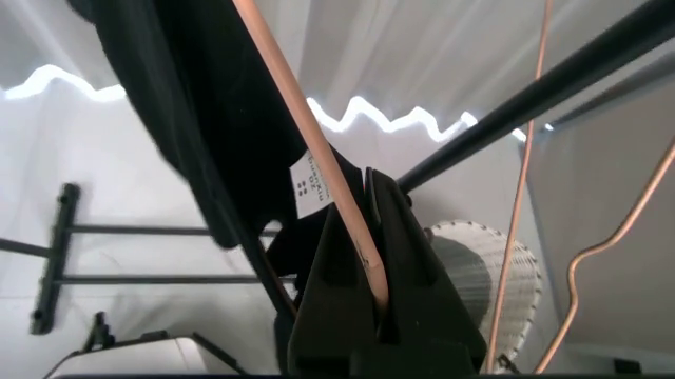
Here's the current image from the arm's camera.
Question: The spot at 580,332 — depth?
Answer: 46.1 inches

Question: What is the depth value of the spot at 630,165?
Answer: 41.8 inches

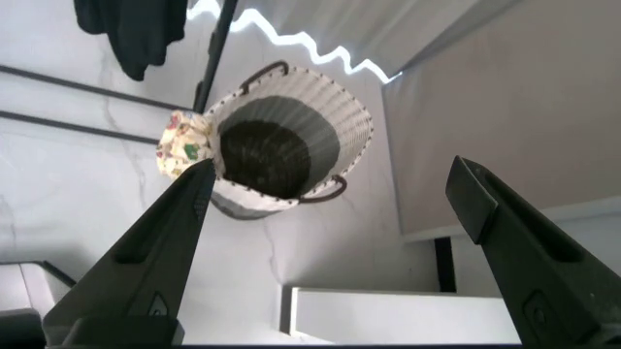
Question: The spot at 530,76 — depth?
Answer: 41.8 inches

Question: What is the depth value of the spot at 104,97?
Answer: 39.9 inches

